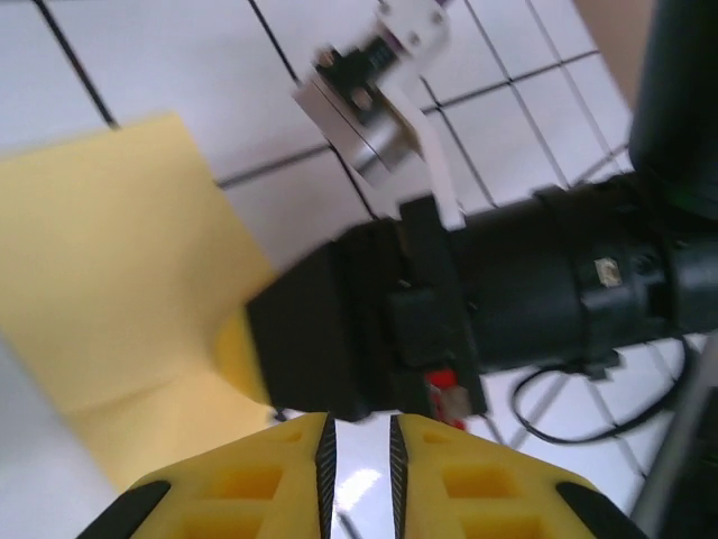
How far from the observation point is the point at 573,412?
0.294 meters

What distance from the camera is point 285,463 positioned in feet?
0.227

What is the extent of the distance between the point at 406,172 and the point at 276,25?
10.9cm

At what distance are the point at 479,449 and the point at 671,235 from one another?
0.289ft

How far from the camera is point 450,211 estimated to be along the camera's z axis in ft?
0.440

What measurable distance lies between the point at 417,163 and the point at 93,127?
0.573ft

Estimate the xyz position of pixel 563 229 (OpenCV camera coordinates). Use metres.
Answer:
(0.060, -0.012, 0.129)

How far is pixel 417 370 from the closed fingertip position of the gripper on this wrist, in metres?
0.029

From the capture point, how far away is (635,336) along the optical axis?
13.1 cm

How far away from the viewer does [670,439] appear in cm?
34.8

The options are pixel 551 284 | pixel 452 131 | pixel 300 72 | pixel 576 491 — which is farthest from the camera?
pixel 452 131

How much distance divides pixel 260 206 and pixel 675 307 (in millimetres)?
165

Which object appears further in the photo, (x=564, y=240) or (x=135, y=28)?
(x=135, y=28)

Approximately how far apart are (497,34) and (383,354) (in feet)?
1.118

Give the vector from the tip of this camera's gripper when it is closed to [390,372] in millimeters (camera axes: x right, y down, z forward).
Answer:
(9, -5, 36)

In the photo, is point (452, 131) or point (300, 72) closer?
point (300, 72)

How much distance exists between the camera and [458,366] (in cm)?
11.4

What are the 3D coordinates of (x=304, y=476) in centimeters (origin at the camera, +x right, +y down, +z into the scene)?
(-0.8, 3.0, 6.5)

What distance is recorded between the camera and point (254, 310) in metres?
0.149

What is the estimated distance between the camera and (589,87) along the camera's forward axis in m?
0.441

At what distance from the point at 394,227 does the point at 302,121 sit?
12.1 centimetres

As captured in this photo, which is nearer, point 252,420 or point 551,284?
point 551,284

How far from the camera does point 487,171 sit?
1.024ft

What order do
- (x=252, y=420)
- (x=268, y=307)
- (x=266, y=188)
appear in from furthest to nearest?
1. (x=266, y=188)
2. (x=252, y=420)
3. (x=268, y=307)

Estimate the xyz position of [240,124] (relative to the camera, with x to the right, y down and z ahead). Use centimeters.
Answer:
(-5.7, -7.2, 21.5)

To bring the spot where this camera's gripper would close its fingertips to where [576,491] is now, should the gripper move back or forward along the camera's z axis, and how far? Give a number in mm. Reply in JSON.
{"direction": "back", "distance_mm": 33}

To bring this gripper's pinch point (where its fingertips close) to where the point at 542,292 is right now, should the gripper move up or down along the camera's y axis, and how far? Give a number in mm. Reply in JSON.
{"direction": "up", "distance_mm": 28}
